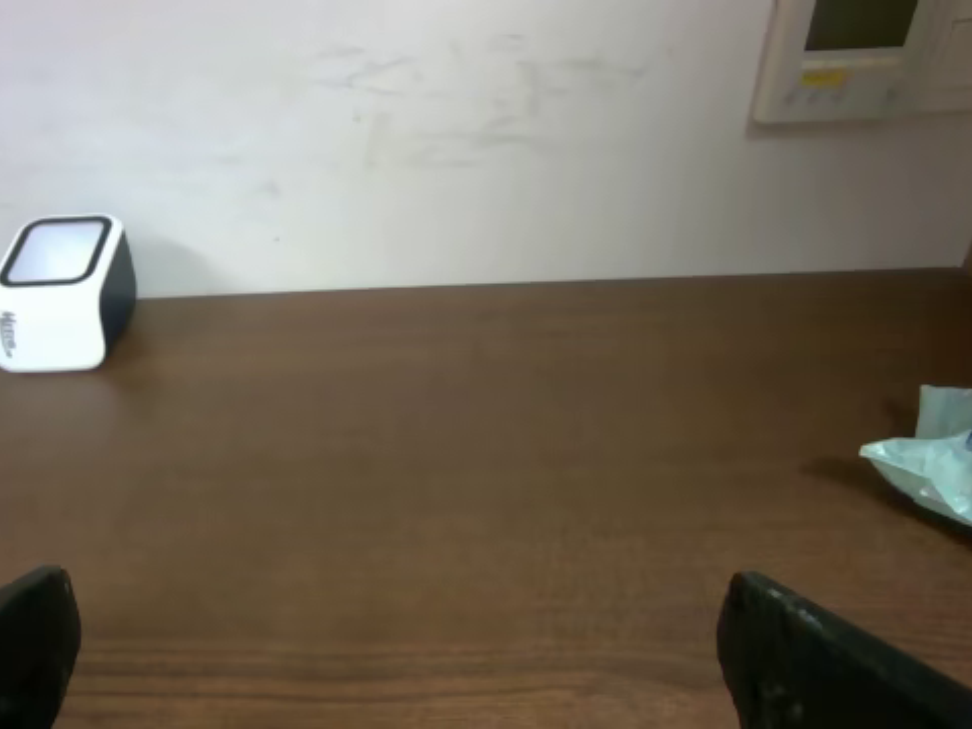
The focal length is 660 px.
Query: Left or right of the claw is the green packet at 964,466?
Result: Right, that's it.
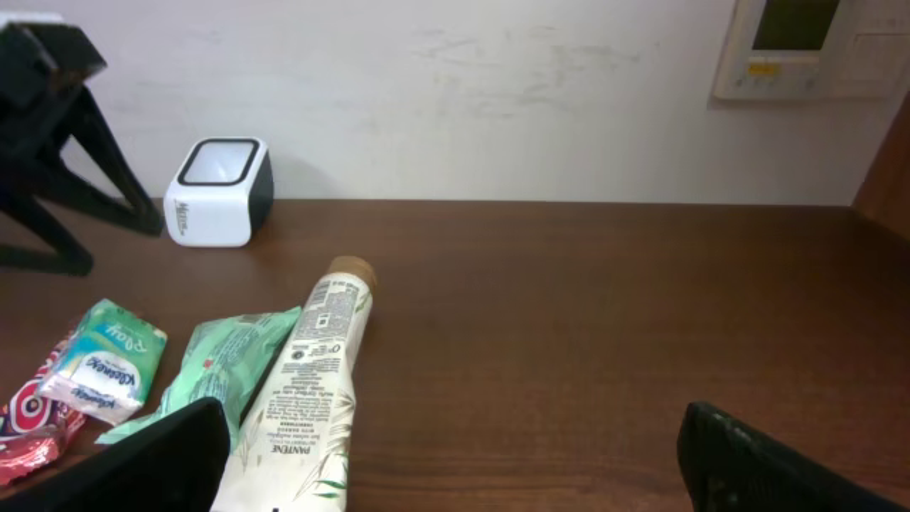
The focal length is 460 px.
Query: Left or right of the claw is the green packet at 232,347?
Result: Left, that's it.
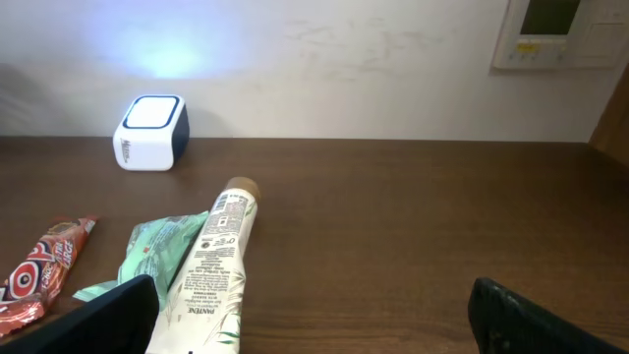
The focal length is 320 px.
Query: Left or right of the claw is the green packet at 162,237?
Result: Left, that's it.
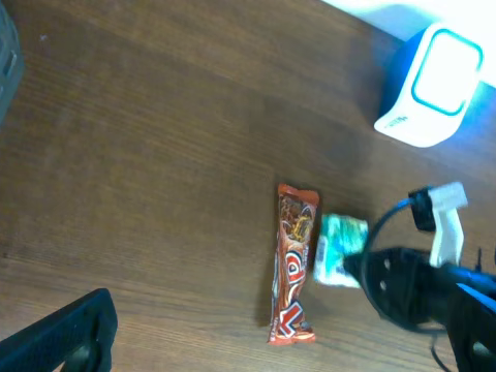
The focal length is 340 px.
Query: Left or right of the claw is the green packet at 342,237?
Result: Right, that's it.
